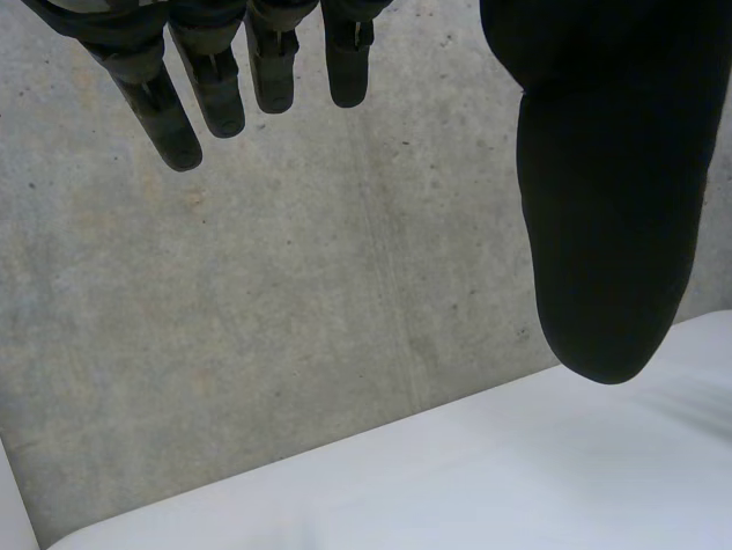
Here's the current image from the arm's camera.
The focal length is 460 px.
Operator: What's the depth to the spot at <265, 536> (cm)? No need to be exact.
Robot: about 52cm
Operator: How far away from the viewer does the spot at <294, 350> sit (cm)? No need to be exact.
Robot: about 68cm
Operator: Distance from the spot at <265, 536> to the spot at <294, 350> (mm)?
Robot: about 252mm
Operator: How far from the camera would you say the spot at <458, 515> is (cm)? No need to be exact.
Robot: about 48cm
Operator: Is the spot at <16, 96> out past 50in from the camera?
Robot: no
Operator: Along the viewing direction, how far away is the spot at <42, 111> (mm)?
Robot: about 589mm
